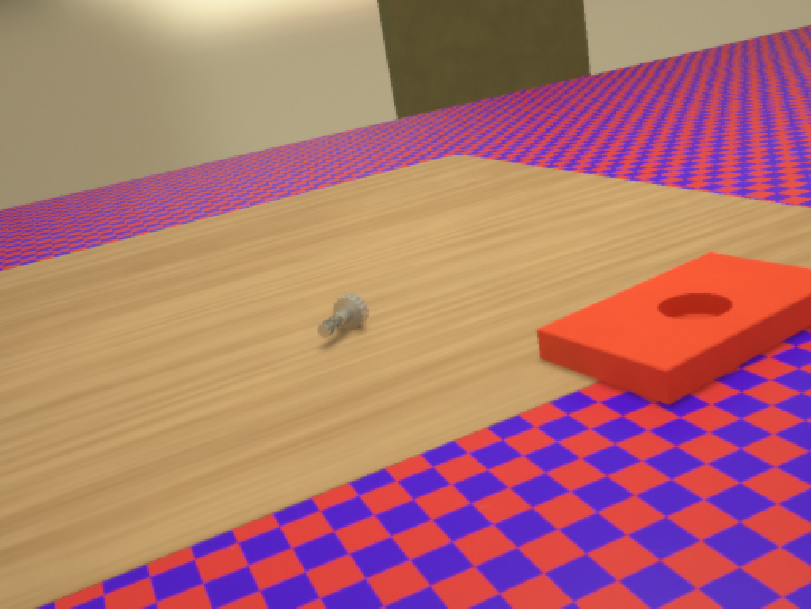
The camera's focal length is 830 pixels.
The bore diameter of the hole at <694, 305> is 2.4 cm.
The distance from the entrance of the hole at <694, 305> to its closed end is 0.8 cm.
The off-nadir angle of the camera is 71 degrees.
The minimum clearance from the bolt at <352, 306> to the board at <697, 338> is 8.2 cm.
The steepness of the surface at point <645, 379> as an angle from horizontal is 90 degrees.
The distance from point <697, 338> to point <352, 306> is 13.9 cm.
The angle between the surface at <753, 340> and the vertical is 0 degrees.
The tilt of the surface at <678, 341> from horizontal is 0 degrees.
